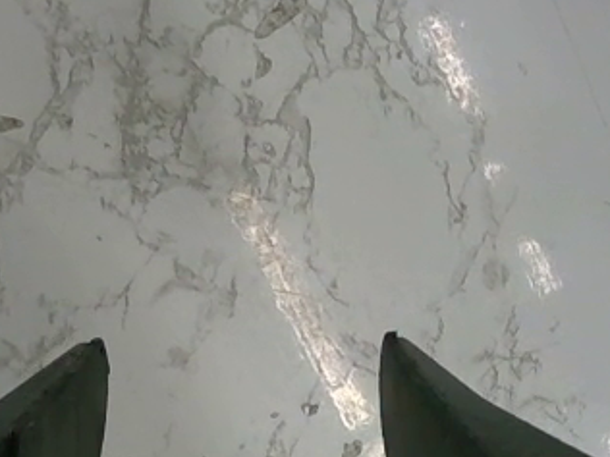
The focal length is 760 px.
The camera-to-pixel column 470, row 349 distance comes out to 310mm.
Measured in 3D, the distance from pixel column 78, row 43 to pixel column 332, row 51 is 93mm.
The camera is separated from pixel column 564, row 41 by 327mm.
